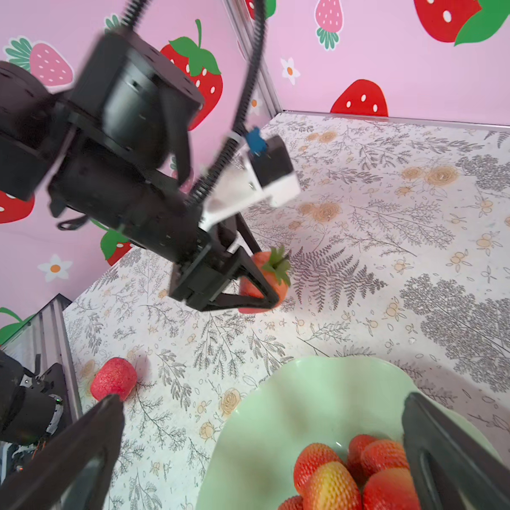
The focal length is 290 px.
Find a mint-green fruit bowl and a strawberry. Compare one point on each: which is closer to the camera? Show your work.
Mint-green fruit bowl: pixel (325, 400), depth ≈ 26.5 cm
Strawberry: pixel (195, 60), depth ≈ 69.4 cm
Compare the depths: 26.5 < 69.4
Closer to the camera: mint-green fruit bowl
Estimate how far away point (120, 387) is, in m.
0.39
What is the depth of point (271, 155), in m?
0.24
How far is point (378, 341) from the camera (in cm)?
31.8
